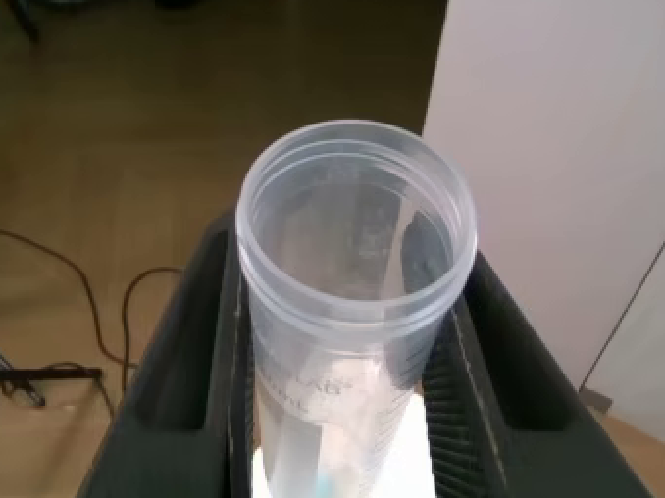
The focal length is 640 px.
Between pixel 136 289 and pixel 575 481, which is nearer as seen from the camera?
pixel 575 481

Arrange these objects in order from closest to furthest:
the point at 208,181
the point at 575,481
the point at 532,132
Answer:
the point at 575,481, the point at 532,132, the point at 208,181

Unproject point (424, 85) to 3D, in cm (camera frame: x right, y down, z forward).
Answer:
(33.1, -59.9, 236.8)

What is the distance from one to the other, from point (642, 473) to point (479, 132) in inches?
26.68

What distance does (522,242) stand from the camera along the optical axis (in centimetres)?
110.5

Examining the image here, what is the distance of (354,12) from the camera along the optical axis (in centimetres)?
281.7

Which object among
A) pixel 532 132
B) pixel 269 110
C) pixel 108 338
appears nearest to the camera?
pixel 532 132

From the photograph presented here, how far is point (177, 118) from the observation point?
213.3 cm

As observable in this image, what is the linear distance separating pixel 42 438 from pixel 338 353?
4.215 ft

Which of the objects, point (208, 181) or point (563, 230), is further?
point (208, 181)

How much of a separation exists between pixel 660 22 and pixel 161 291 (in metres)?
1.153

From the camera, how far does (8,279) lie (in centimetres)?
152.2

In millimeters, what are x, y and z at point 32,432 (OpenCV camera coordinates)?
(-595, 364, 1198)

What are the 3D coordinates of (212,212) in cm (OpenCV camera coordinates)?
(-34.0, -10.2, 177.1)

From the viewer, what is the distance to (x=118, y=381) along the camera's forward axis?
130.6 cm

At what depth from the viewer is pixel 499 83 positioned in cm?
95.5

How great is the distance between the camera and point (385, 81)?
2384 mm

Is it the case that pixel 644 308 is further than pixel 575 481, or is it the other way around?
pixel 644 308

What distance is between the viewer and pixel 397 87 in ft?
7.714

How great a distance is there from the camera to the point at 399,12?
2.823 meters

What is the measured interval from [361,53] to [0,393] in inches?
72.96

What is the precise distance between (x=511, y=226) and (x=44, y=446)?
0.959 meters

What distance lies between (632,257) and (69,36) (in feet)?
7.794
